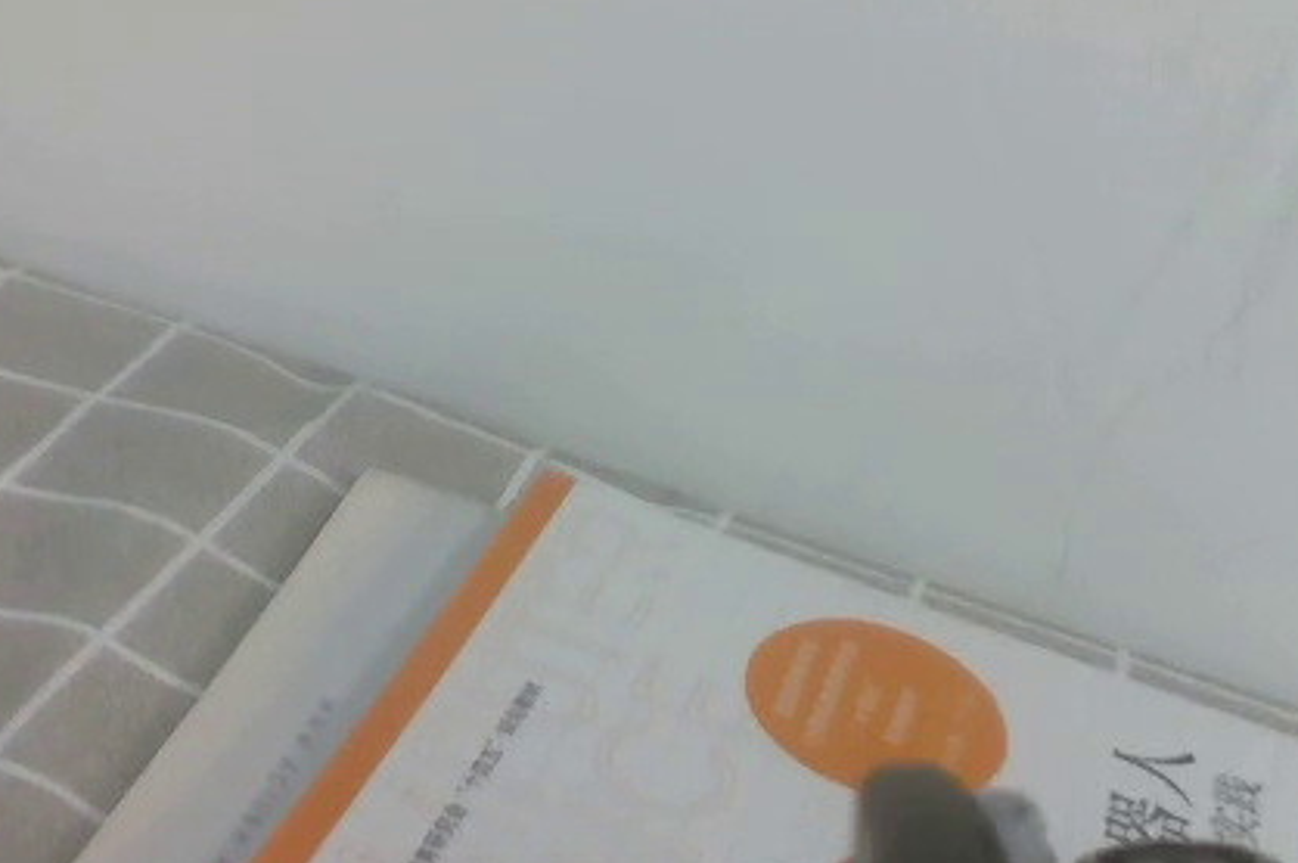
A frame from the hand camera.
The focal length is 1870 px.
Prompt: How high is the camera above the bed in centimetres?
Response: 23.6

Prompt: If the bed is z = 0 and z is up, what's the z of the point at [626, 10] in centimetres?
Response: 10.6

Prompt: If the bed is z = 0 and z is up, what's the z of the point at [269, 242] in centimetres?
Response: 2.5

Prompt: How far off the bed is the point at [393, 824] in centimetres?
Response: 1.9

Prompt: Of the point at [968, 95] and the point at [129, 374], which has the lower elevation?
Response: point at [129, 374]

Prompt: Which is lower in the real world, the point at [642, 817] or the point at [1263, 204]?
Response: point at [642, 817]

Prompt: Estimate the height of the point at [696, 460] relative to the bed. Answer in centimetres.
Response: 0.0

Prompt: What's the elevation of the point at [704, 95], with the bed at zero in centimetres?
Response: 9.2

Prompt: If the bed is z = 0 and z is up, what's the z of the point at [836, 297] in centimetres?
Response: 5.5

